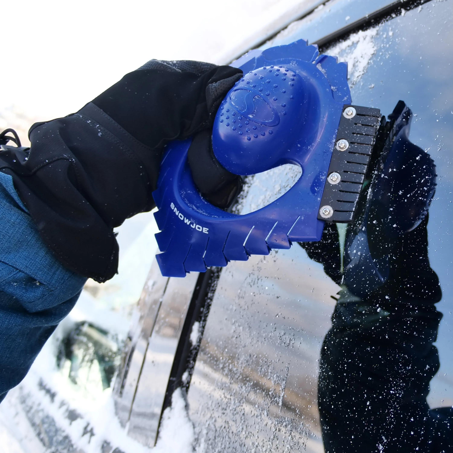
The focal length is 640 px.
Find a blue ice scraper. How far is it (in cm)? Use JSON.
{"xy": [263, 141], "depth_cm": 46.0}
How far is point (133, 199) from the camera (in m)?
0.513
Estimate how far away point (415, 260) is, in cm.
42.3
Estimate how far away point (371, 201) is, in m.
0.457
